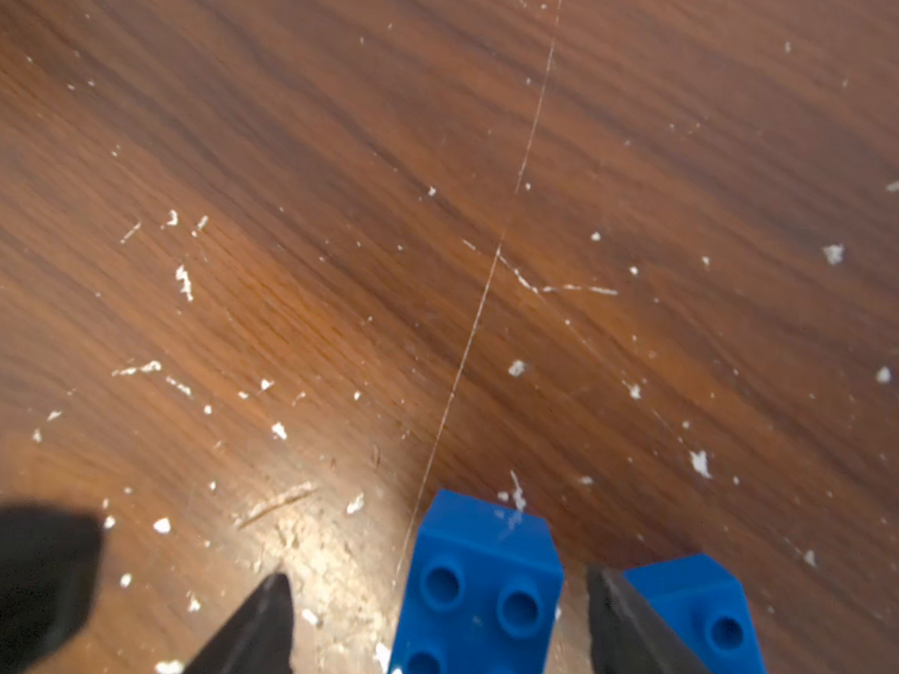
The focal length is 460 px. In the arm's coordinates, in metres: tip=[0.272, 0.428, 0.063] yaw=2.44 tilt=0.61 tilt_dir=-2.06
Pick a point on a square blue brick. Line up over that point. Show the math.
Square blue brick: pixel (479, 608)
Going straight down, the gripper lands at: (428, 602)
Gap right in the image ≈ 0.010 m
Gap up in the image ≈ -0.001 m
Image right, in the arm's axes = (cos(yaw), sin(yaw)) = (cos(2.44), sin(2.44)) = (-0.764, 0.645)
Image up, in the arm's axes = (-sin(yaw), cos(yaw)) = (-0.645, -0.764)
Move = gap right × image right + gap up × image up = 0.010 × (-0.764, 0.645) + (-0.001) × (-0.645, -0.764) = (-0.007, 0.007) m
New position = tip + move = (0.272, 0.428) + (-0.007, 0.007) = (0.265, 0.435) m
Length of the move = √((-0.007)² + 0.007²) = 0.010 m
Already lined up (within 0.02 m)? 0.010 < 0.02, so yes
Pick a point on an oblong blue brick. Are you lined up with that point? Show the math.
Oblong blue brick: pixel (720, 623)
Going straight down, the gripper lands at: (428, 602)
Gap right in the image ≈ 0.065 m
Gap up in the image ≈ -0.009 m
Image right, in the arm's axes = (cos(yaw), sin(yaw)) = (cos(2.44), sin(2.44)) = (-0.764, 0.645)
Image up, in the arm's axes = (-sin(yaw), cos(yaw)) = (-0.645, -0.764)
Move = gap right × image right + gap up × image up = 0.065 × (-0.764, 0.645) + (-0.009) × (-0.645, -0.764) = (-0.044, 0.049) m
New position = tip + move = (0.272, 0.428) + (-0.044, 0.049) = (0.228, 0.477) m
Length of the move = √((-0.044)² + 0.049²) = 0.066 m
Lined up (within 0.02 m)? 0.066 ≥ 0.02, so no
